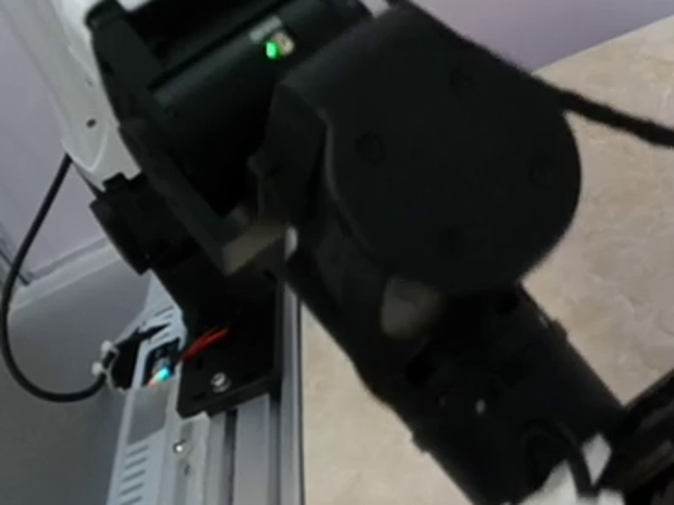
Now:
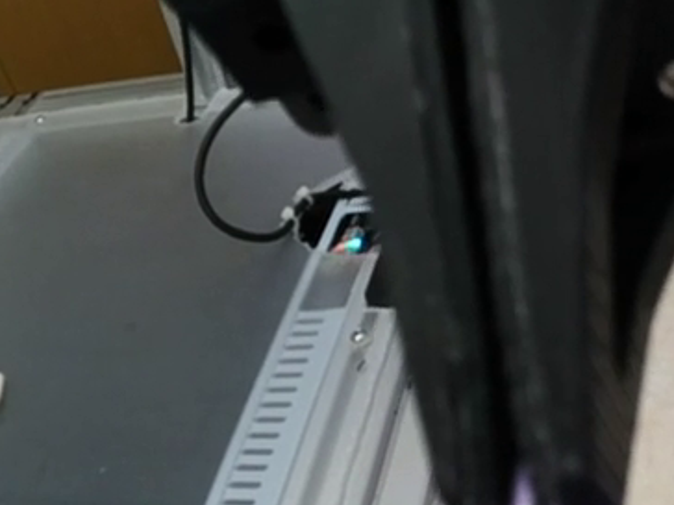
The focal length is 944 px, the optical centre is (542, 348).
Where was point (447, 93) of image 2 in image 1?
moved
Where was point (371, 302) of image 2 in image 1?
[184, 414]
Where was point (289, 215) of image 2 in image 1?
[99, 369]
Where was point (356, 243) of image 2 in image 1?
[163, 372]
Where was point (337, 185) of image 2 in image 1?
[136, 330]
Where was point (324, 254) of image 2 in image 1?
[139, 390]
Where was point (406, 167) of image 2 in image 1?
moved
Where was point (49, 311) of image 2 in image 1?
out of view
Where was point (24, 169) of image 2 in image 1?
out of view
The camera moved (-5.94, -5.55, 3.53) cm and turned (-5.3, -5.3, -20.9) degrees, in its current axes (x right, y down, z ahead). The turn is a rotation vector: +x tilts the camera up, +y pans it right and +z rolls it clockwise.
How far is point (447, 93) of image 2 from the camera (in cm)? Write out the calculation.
Same point in image 1: it moved, so can't triangulate
Depth ≈ 9.2 cm
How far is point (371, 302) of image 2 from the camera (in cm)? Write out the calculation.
Same point in image 1: (184, 414)
Lens distortion: too large to triangulate
Depth ≈ 54.2 cm
